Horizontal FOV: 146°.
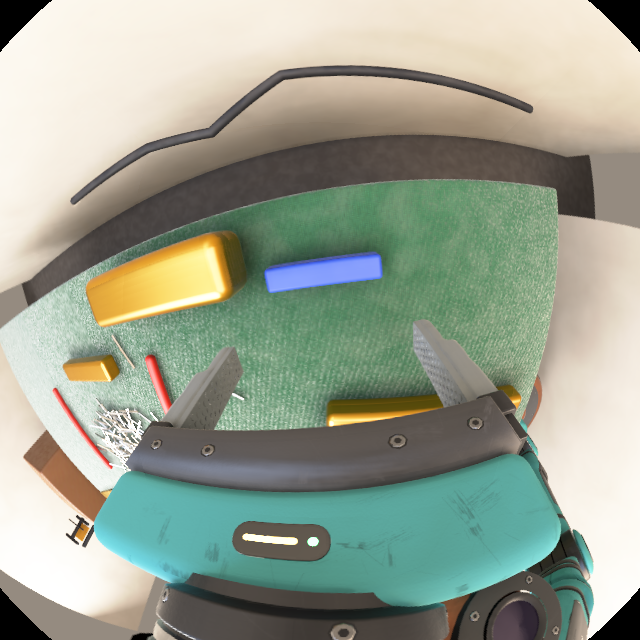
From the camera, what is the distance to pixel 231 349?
15.0 centimetres

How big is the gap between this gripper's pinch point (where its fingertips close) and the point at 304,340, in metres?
0.206

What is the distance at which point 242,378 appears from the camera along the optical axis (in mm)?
389

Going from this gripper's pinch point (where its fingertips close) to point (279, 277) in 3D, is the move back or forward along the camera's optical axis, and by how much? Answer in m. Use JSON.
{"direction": "forward", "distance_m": 0.140}

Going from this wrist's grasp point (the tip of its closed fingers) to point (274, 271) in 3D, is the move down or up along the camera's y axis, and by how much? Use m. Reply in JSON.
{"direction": "up", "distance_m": 0.075}

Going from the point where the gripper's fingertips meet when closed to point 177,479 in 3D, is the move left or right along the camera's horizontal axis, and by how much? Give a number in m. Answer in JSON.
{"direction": "left", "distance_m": 0.040}

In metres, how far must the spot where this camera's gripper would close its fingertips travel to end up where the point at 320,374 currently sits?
0.236

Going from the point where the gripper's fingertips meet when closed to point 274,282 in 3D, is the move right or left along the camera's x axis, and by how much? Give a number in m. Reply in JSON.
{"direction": "left", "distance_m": 0.056}

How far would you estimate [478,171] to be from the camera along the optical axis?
0.834 m

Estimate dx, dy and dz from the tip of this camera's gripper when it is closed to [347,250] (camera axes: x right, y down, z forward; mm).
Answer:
(32, -104, 153)

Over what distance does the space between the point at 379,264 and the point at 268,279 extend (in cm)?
13.2

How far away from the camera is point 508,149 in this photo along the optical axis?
763mm

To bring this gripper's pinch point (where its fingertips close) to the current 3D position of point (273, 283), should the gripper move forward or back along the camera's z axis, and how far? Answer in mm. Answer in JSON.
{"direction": "forward", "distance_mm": 143}

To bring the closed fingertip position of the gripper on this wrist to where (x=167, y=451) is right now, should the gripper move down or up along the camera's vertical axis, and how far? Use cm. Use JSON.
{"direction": "down", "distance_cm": 2.2}

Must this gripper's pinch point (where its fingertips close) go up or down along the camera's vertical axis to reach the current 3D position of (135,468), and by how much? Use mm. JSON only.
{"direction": "down", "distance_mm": 27}

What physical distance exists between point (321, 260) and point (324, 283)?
27 millimetres

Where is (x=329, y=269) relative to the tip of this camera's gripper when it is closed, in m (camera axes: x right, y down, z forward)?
(0.009, -0.076, 0.134)

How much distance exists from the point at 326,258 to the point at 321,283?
0.032 meters

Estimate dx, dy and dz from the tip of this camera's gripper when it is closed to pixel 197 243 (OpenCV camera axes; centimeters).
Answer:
(-12.9, -9.7, 8.0)

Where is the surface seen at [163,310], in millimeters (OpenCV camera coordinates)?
(-190, -12, 264)
